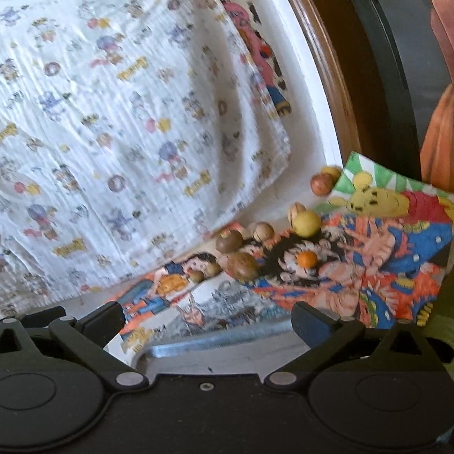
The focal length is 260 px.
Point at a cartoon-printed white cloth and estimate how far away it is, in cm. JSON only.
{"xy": [92, 136], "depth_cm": 45.5}
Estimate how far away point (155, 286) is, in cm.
57.4
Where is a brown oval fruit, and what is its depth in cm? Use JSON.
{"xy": [230, 240], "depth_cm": 57.4}
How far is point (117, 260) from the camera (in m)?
0.545
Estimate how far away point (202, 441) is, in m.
0.038
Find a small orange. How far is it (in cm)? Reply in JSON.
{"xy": [307, 259], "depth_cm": 44.2}
